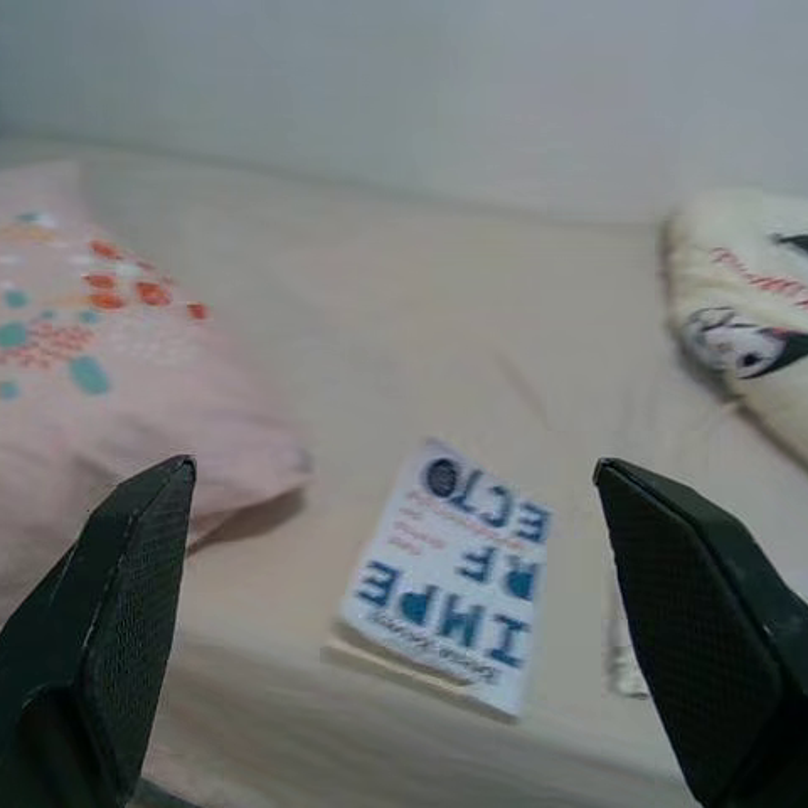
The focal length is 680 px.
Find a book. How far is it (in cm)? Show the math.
Position in the image: (451, 578)
Endpoints: (371, 539), (536, 606)
Apparent size = √((536 − 371)² + (606 − 539)²) = 178 px
Real size ≈ 14.2 cm
Distance from the camera = focal length × real size / apparent size = 680 × 14.2 / 178 = 54.2 cm
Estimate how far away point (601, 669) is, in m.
0.51
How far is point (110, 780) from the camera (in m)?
0.07
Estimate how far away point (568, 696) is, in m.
0.50
